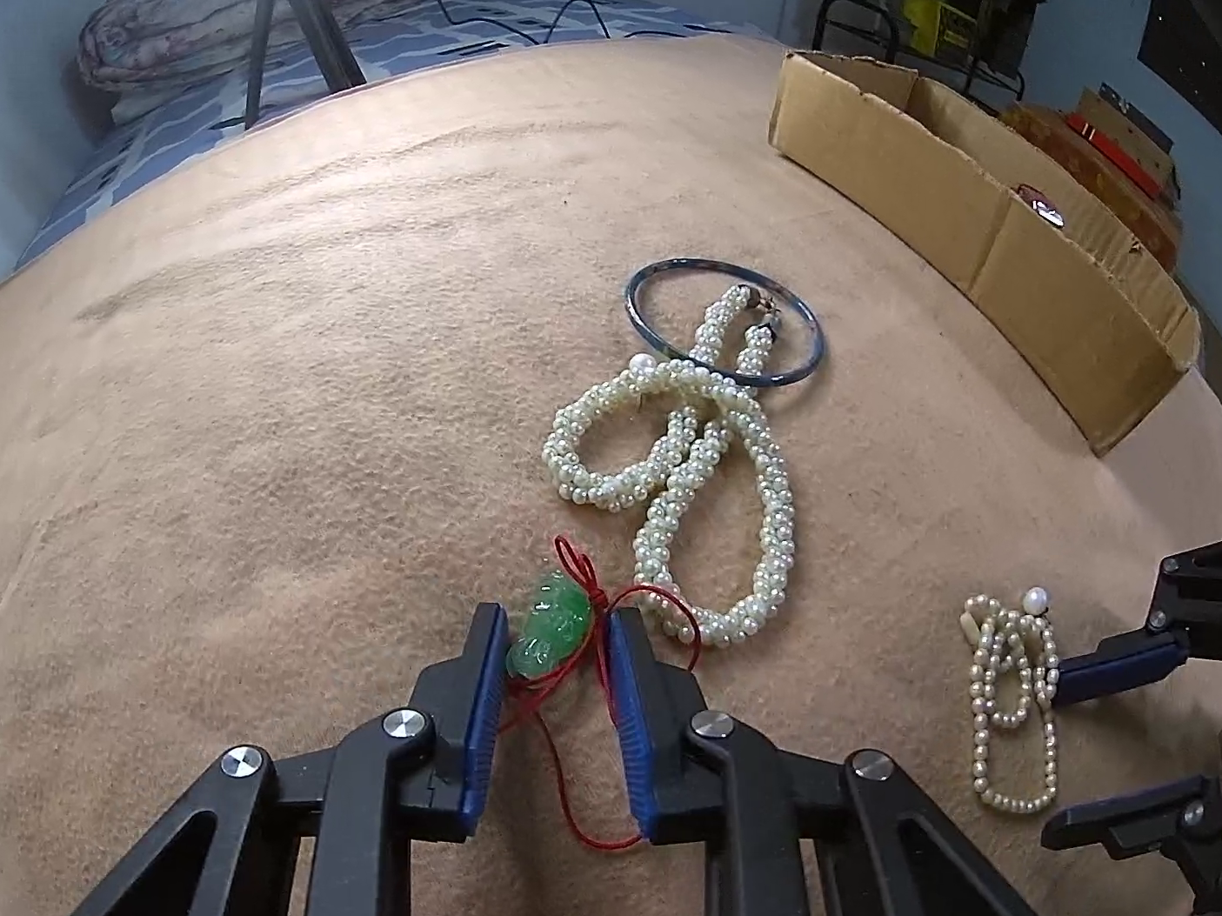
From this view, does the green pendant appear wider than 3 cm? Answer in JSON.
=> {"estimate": false}
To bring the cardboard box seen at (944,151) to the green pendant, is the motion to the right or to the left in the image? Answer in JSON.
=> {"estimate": "left"}
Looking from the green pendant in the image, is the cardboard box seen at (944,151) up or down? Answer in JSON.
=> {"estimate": "up"}
